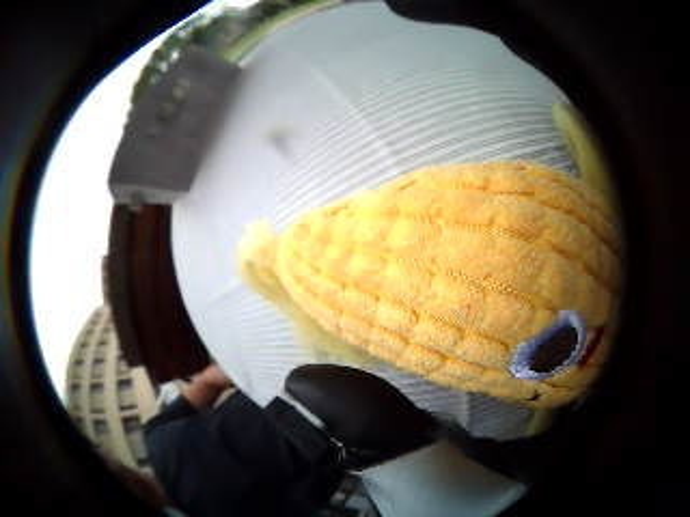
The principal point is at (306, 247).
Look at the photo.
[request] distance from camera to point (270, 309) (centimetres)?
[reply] 10.1 cm.
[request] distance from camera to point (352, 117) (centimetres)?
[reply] 6.9 cm.
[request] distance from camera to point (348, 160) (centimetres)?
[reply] 7.2 cm.
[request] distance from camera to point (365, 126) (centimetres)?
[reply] 6.6 cm.
